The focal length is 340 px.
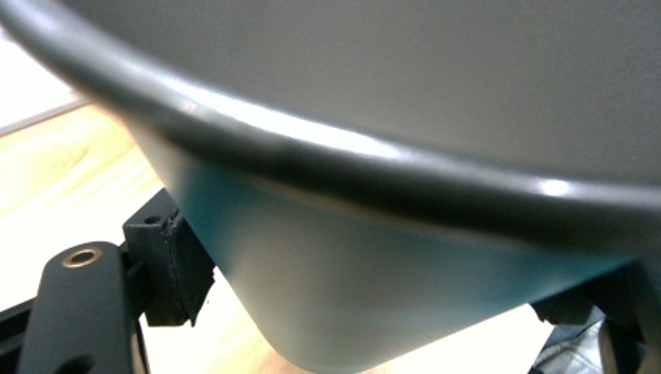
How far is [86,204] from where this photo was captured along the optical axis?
0.187 m

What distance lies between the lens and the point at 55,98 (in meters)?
0.217

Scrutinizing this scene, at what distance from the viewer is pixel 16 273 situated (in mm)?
162

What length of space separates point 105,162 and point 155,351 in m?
0.121

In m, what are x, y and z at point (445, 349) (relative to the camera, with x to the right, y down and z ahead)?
(0.055, 0.079, 0.163)

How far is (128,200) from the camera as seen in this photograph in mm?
192

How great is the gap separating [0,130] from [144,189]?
0.335 ft

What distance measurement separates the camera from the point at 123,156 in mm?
210

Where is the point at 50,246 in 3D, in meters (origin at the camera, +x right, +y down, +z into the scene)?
(-0.143, 0.030, 0.171)

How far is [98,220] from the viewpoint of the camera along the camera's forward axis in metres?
0.182

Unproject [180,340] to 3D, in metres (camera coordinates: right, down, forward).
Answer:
(-0.068, 0.069, 0.152)

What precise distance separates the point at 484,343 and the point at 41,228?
0.772 feet

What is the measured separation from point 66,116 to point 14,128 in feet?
0.091

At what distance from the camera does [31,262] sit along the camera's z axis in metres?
0.166

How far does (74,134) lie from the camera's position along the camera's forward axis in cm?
21.6

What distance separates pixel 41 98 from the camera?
212mm

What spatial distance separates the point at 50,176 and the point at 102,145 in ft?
0.107
